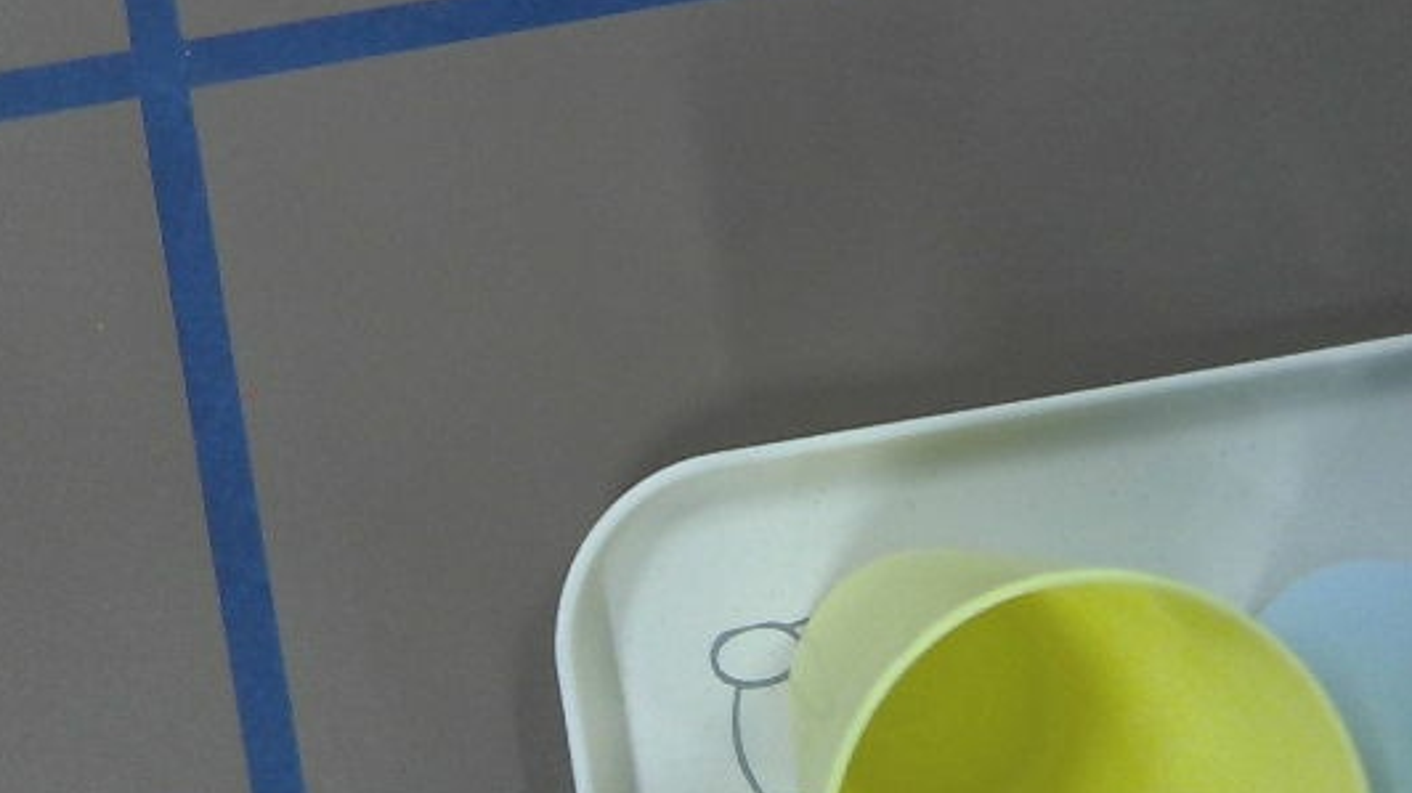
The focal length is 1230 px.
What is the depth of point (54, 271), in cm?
24.5
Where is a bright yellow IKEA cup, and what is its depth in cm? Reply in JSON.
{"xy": [999, 712], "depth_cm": 24.4}
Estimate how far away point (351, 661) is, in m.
0.242
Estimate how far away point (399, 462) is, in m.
0.246
